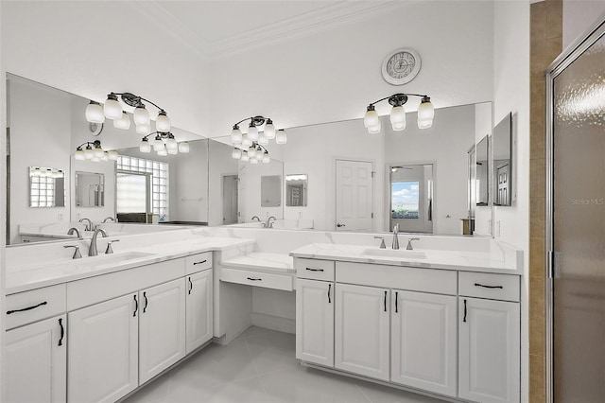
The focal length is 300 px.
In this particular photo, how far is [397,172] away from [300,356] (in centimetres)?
163

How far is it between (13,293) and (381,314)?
1968 mm

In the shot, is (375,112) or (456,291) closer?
(456,291)

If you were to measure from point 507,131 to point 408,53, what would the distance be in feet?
3.40

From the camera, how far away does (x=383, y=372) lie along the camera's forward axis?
2.03 m

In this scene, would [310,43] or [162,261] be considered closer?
[162,261]

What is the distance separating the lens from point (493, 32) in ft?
7.34

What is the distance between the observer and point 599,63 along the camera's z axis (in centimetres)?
121

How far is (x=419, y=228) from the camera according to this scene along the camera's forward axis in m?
2.49

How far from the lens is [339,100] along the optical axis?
9.02 feet

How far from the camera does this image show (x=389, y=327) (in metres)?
2.02

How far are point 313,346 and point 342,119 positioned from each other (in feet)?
6.19

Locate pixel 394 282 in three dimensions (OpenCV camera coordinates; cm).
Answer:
(61, 53, 201)

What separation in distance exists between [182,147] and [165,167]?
0.28 m

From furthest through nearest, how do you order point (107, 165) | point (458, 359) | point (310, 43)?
point (310, 43), point (107, 165), point (458, 359)

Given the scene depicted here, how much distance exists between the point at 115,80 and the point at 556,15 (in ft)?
9.51

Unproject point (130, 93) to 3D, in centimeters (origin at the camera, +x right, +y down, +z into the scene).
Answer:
(-142, -90, 252)

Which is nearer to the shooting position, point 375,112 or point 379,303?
point 379,303

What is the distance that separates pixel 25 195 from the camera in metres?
1.87

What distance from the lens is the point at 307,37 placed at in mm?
2859

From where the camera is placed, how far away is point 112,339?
177cm

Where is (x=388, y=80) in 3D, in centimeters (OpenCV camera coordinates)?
(72, -101, 254)

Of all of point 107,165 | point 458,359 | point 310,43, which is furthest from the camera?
point 310,43
